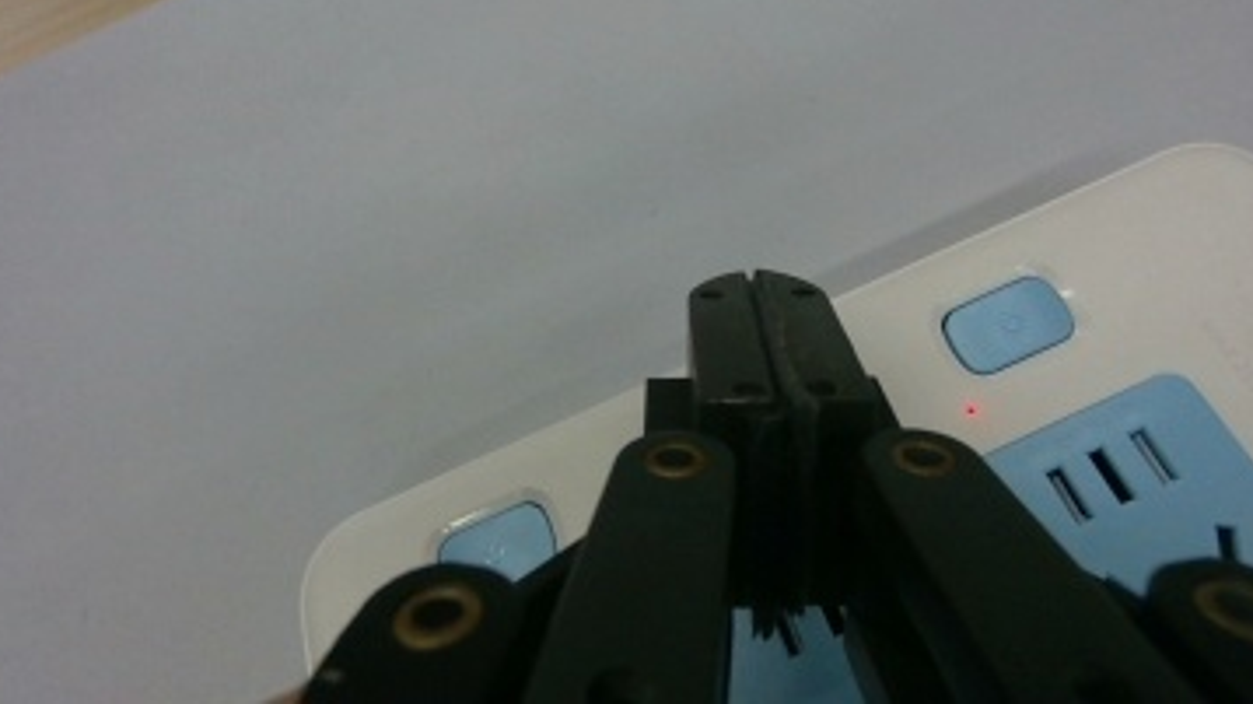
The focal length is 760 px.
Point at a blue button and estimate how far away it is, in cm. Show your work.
Pixel: (1013, 323)
Opposite edges: (952, 351), (1063, 299)
Apparent span = √((1063 - 952)² + (351 - 299)²) = 123 px
True span ≈ 1.9 cm
Distance from the camera = focal length · true span / apparent span = 760 · 1.9 / 123 = 11.7 cm
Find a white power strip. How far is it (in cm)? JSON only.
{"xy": [1216, 292], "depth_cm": 11.2}
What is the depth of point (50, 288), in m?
0.188
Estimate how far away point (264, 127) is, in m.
0.201
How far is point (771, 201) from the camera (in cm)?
16.6
